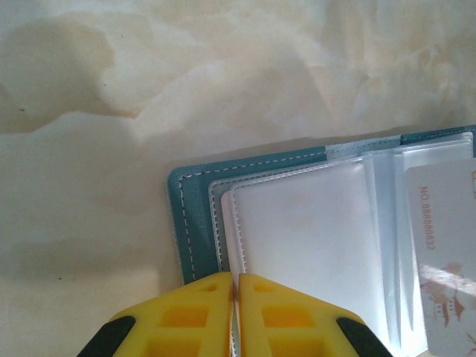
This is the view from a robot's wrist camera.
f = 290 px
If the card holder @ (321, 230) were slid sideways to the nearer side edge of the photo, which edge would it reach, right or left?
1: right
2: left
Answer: 1
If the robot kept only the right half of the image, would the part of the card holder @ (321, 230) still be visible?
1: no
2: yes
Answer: 2
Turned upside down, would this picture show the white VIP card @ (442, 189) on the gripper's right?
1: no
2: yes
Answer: 1
